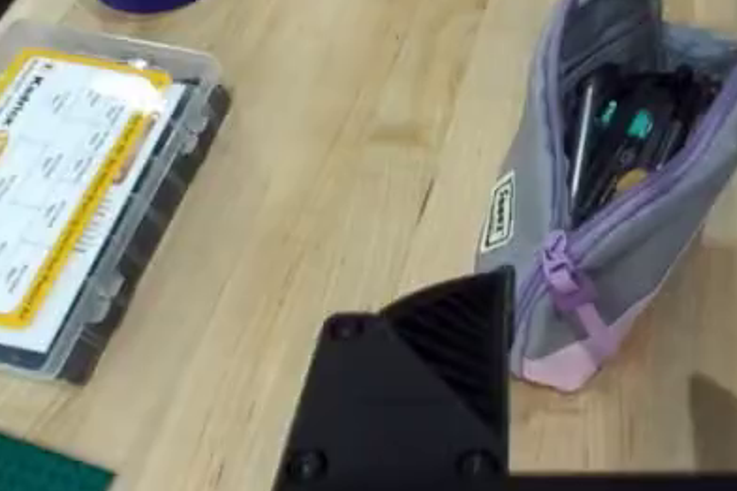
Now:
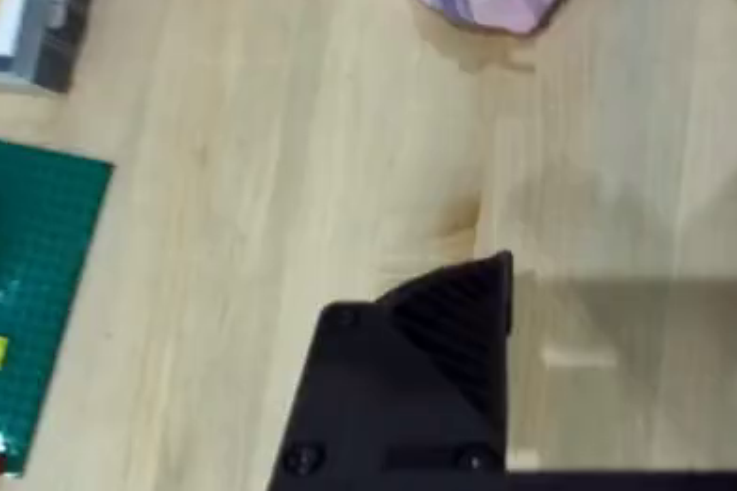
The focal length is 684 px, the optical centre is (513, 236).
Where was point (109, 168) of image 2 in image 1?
[111, 477]
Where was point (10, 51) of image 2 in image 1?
[45, 348]
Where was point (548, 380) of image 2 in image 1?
out of view
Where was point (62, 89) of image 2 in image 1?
[81, 380]
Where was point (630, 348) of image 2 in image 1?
out of view
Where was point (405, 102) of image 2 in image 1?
hidden
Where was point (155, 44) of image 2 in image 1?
[191, 346]
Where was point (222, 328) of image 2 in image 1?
out of view
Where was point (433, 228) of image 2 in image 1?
out of view
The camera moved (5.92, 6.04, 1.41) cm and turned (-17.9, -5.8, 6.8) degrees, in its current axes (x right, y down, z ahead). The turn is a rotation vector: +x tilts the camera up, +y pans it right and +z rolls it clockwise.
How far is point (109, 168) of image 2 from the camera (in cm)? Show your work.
In image 1: (111, 477)
Lens distortion: small
Corrected for the turn = (111, 477) rotated by (17.9, 5.8, -6.8) degrees = (237, 285)
Shift in x = 237 - 109 = 128 px
Pixels from centre = 237 - 513 = -276 px
Depth = (focal length × move right - pixels from centre × move ahead) / shift = (684 × 5.92 - (-276) × 1.41) / 128 = (4049.28 - (-389.16)) / 128 = 4438.44 / 128 = 34.7 cm
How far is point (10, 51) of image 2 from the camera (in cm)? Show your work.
In image 1: (45, 348)
Lens distortion: small
Corrected for the turn = (45, 348) rotated by (17.9, 5.8, -6.8) degrees = (148, 180)
Shift in x = 148 - 10 = 138 px
Pixels from centre = 148 - 513 = -365 px
Depth = (focal length × move right - pixels from centre × move ahead) / shift = (684 × 5.92 - (-365) × 1.41) / 138 = (4049.28 - (-514.65)) / 138 = 4563.93 / 138 = 33.1 cm
